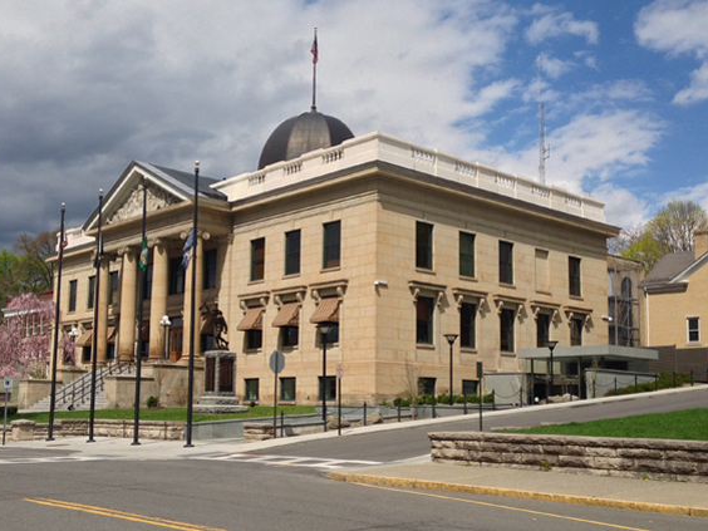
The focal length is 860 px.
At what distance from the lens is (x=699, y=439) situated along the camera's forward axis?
16.9 m

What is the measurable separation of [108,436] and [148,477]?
18180 mm

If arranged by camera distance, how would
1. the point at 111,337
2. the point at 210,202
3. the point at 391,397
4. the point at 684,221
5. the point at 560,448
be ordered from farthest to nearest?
the point at 684,221
the point at 111,337
the point at 210,202
the point at 391,397
the point at 560,448

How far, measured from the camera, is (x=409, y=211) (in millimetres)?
42996

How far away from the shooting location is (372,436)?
2822 centimetres

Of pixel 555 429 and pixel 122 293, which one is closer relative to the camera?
pixel 555 429

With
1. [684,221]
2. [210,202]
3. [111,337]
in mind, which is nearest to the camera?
[210,202]

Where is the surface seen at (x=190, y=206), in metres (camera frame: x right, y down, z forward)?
(-9.13, -3.29, 47.72)

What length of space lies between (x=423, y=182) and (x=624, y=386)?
13772mm

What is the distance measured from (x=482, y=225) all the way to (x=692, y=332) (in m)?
22.6

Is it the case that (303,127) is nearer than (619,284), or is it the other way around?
(303,127)

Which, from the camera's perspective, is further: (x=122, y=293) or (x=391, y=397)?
(x=122, y=293)

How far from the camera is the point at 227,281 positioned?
4902 centimetres

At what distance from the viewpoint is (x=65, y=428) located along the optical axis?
36.5 m

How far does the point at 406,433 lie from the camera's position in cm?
2827

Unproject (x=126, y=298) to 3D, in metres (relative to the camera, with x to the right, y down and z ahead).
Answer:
(-14.33, 2.05, 53.70)

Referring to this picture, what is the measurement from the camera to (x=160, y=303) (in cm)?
5057

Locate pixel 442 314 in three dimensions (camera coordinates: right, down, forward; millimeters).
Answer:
(4465, 2473, 43817)

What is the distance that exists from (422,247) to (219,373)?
11922 mm

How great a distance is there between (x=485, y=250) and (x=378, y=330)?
30.9ft

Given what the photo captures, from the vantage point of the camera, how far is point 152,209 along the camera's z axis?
168 ft

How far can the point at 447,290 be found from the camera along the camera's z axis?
145 ft

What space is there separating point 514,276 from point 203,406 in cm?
1908
